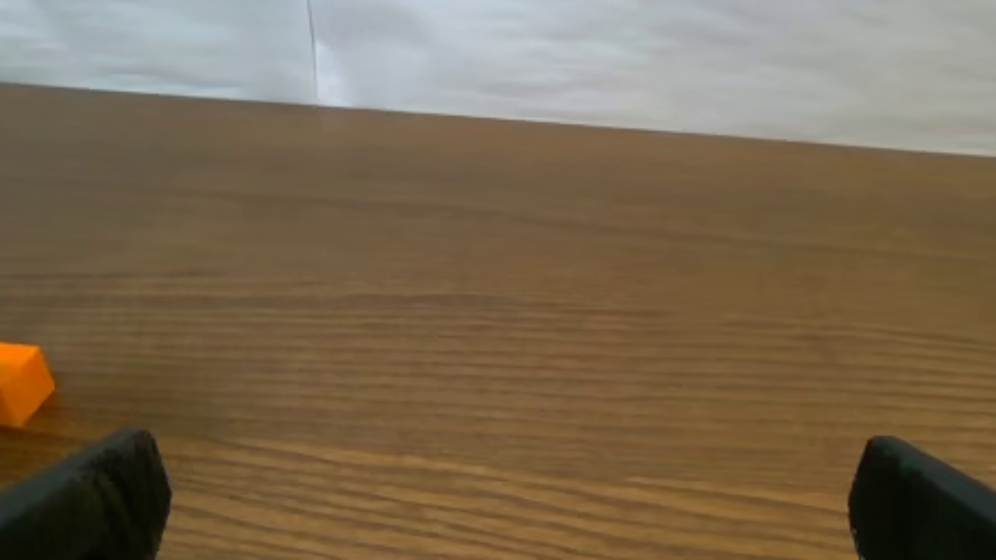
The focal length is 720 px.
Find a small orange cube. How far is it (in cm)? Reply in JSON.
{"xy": [1, 380], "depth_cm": 31.3}
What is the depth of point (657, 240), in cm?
47.9
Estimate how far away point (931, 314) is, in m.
0.419
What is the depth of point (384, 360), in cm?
36.9
